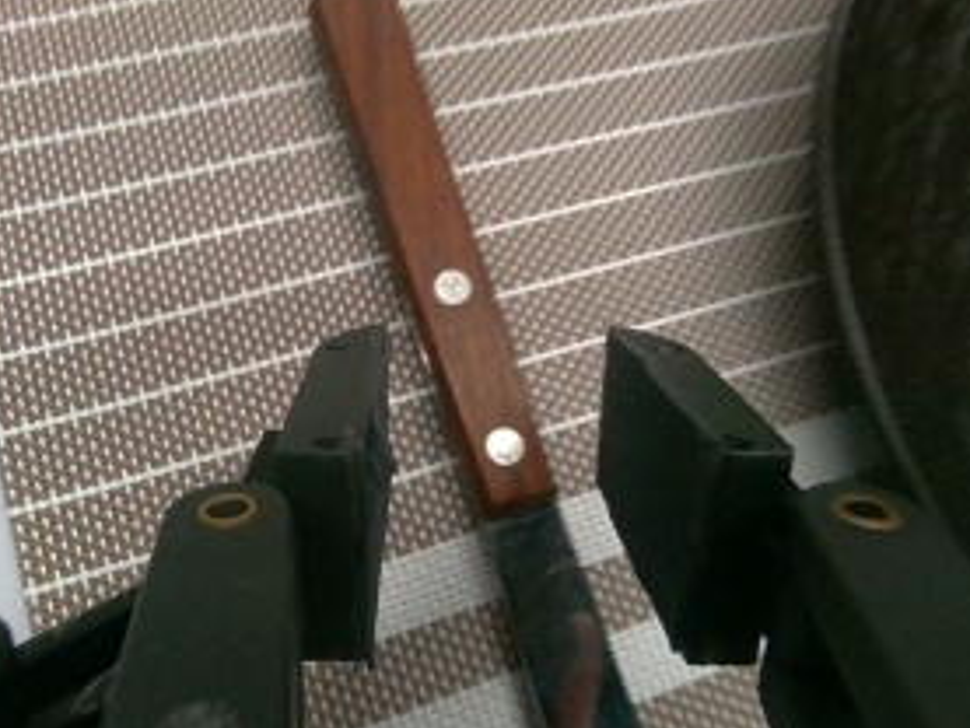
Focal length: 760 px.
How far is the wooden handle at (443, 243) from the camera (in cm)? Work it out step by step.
Physical size ≈ 1.2 cm
Endpoints: (401, 258), (471, 235)
Size in pixels = √((471 - 401)² + (258 - 235)²) = 74 px
Depth = focal length × physical size / size in pixels = 760 × 1.2 / 74 = 12.3 cm
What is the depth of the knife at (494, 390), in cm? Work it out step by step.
Physical size ≈ 1.3 cm
Endpoints: (444, 408), (524, 381)
Size in pixels = √((524 - 444)² + (408 - 381)²) = 84 px
Depth = focal length × physical size / size in pixels = 760 × 1.3 / 84 = 11.8 cm
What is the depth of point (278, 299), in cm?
13.2
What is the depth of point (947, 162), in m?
0.133
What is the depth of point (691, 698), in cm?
12.1
